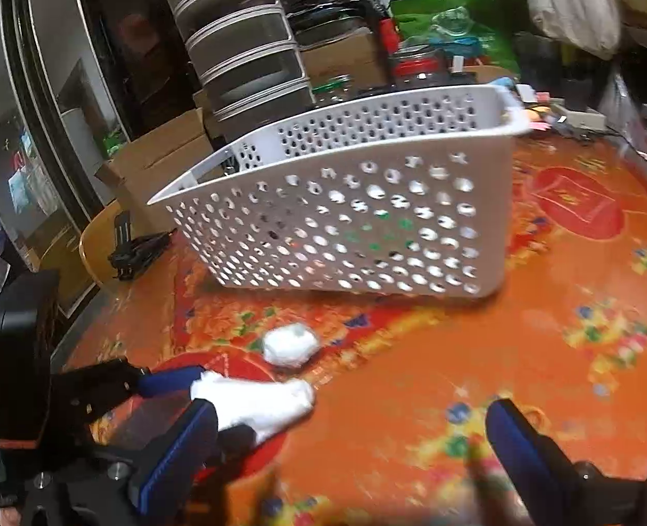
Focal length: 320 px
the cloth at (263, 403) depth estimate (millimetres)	168
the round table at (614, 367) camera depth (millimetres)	122
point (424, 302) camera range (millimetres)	222
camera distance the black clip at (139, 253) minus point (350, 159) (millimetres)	309
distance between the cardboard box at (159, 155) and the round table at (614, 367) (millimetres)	694
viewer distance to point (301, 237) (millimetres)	210
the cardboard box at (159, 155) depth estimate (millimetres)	532
